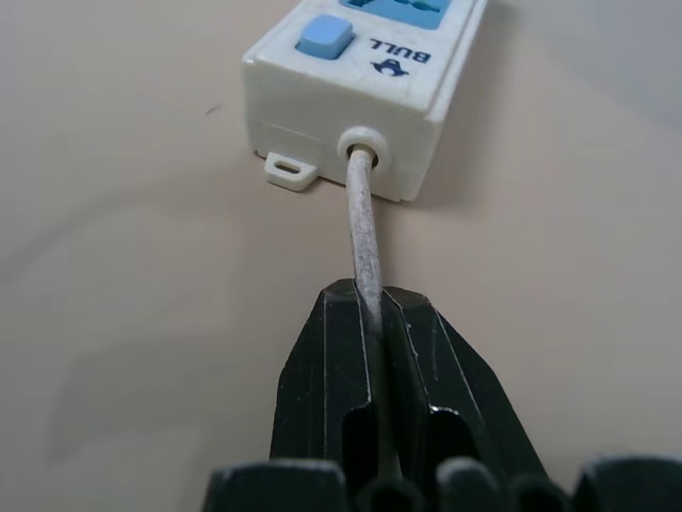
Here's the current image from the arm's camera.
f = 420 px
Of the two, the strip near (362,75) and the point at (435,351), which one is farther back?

It would be the strip near (362,75).

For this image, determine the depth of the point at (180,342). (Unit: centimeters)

Looks like 10.8 cm.

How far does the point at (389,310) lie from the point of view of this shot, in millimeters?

Somewhere near 80 mm.

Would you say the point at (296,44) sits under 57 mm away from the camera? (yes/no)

No

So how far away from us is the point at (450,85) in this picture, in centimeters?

12.8 cm from the camera.

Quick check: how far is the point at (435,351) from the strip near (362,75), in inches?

Roughly 3.4 in in a straight line.

